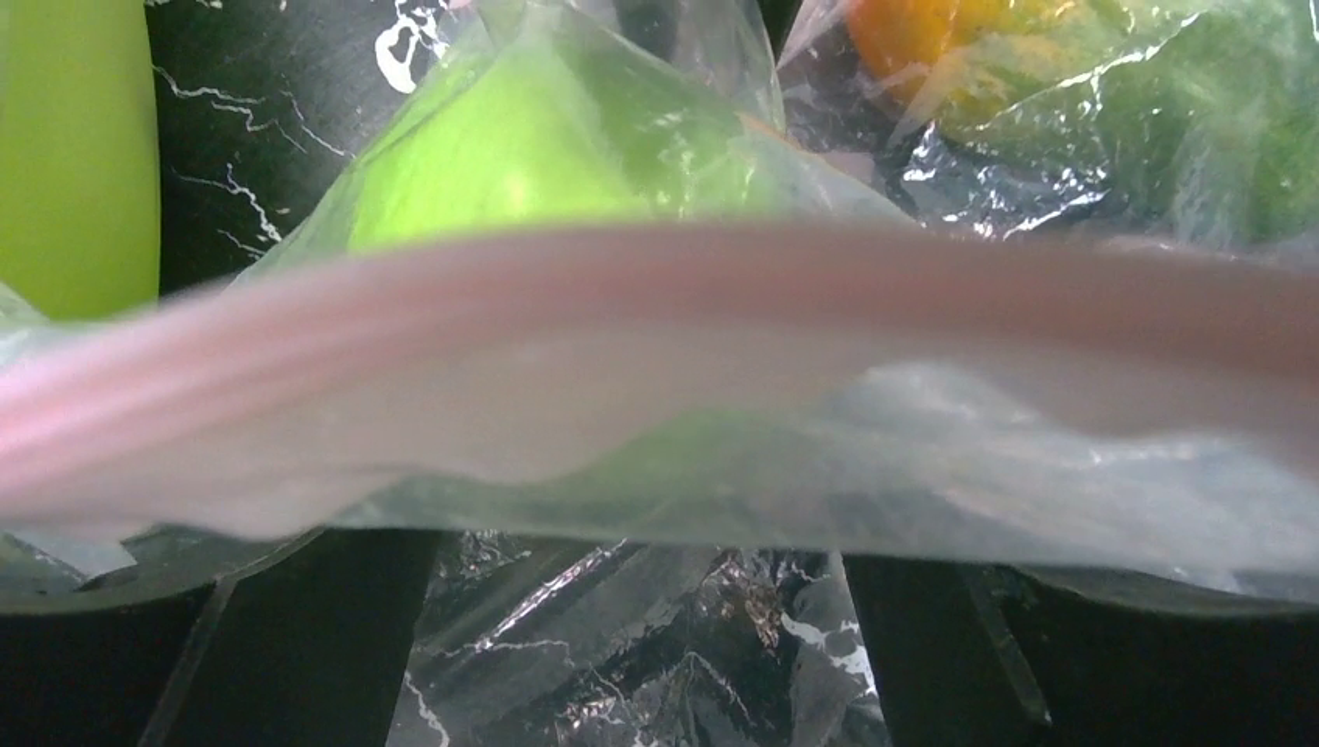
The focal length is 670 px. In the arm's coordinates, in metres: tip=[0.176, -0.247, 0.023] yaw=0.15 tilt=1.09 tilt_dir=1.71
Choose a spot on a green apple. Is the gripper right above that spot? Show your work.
Green apple: at (80, 175)
Spot straight below the gripper: (636, 464)
Gap right in the image ≈ -0.113 m
Gap up in the image ≈ 0.055 m
Image right, in the arm's axes = (cos(yaw), sin(yaw)) = (cos(0.15), sin(0.15)) = (0.989, 0.149)
Image up, in the arm's axes = (-sin(yaw), cos(yaw)) = (-0.149, 0.989)
Move = gap right × image right + gap up × image up = -0.113 × (0.989, 0.149) + 0.055 × (-0.149, 0.989) = (-0.120, 0.038) m
New position = tip + move = (0.176, -0.247) + (-0.120, 0.038) = (0.056, -0.209) m
Length of the move = √((-0.120)² + 0.038²) = 0.126 m
Lined up (within 0.02 m)? 0.126 ≥ 0.02, so no
